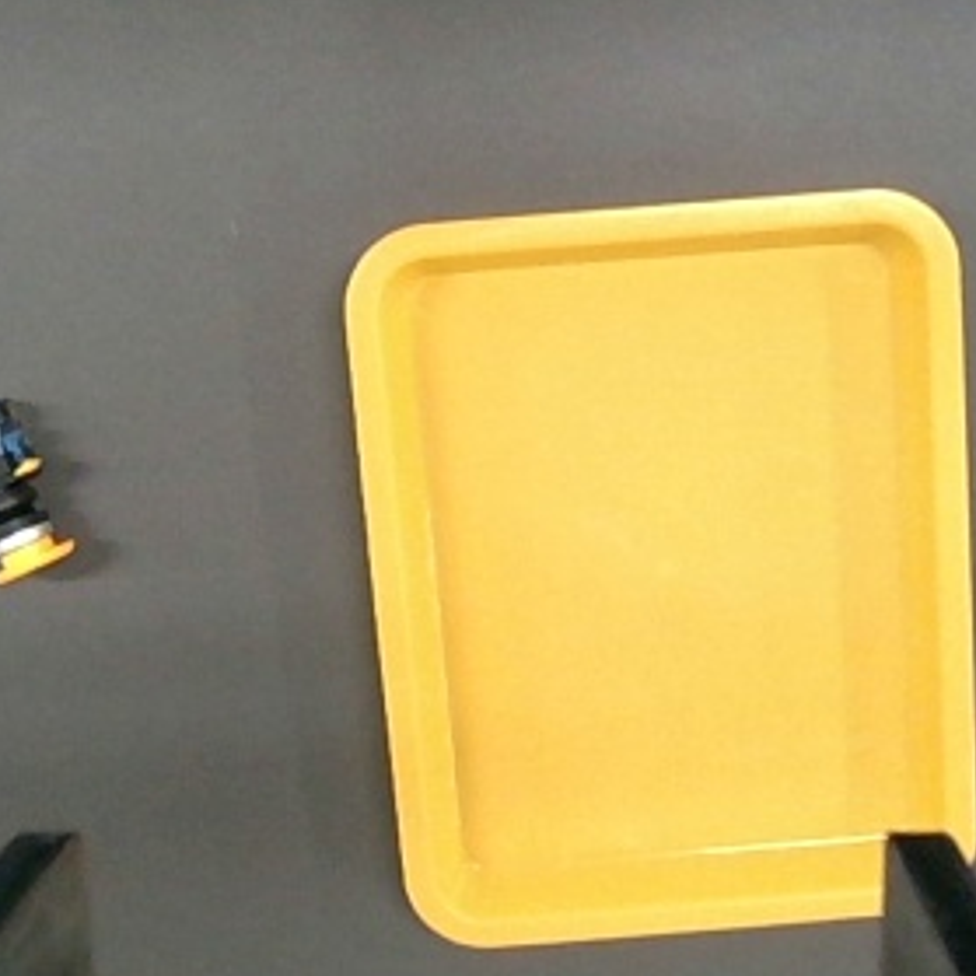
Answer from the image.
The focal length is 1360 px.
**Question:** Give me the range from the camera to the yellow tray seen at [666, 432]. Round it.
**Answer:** Roughly 62 cm from the viewpoint.

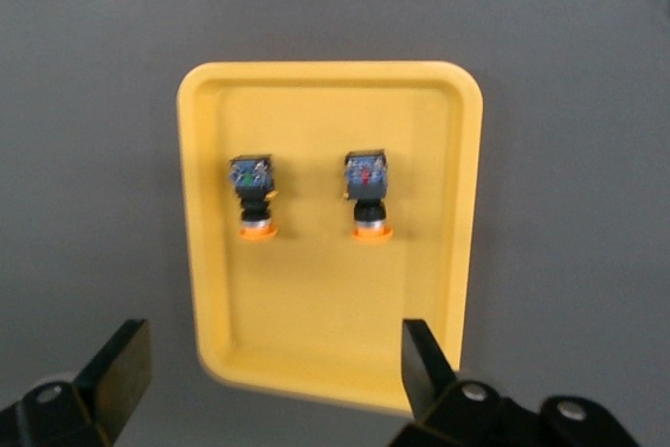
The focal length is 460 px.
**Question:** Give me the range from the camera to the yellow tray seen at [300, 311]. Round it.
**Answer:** Roughly 48 cm from the viewpoint.

